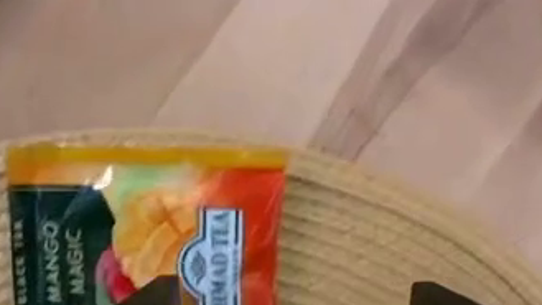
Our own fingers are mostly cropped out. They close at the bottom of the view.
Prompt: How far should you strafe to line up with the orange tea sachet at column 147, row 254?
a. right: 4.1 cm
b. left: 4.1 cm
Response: b

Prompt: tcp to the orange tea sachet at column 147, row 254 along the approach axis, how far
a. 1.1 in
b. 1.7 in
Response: b

